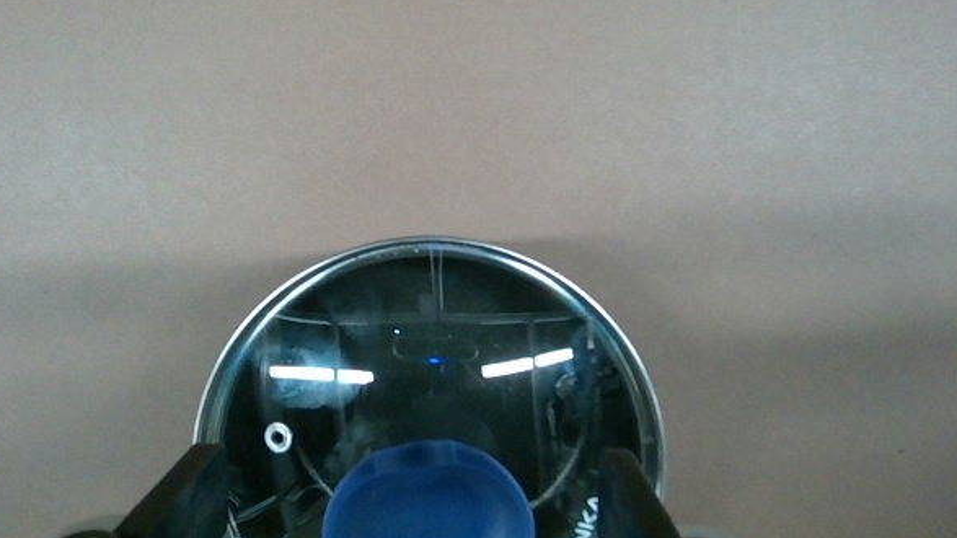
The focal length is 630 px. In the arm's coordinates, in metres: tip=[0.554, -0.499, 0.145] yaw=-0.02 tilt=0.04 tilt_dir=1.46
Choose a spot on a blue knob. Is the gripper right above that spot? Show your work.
Blue knob: at (429, 527)
Spot straight below the gripper: (417, 462)
Error right in the picture ≈ 0.003 m
Error up in the picture ≈ -0.019 m
Picture right, in the arm's axes = (cos(yaw), sin(yaw)) = (cos(-0.02), sin(-0.02)) = (1.000, -0.020)
Picture up, in the arm's axes = (-sin(yaw), cos(yaw)) = (0.020, 1.000)
Move = error right · picture right + error up · picture up = 0.003 · (1.000, -0.020) + (-0.019) · (0.020, 1.000) = (0.003, -0.019) m
Goal = tip + move = (0.554, -0.499) + (0.003, -0.019) = (0.557, -0.518) m
Distance to move = √(0.003² + (-0.019)²) = 0.019 m
Lined up (within 0.02 m)? 0.019 < 0.02, so yes
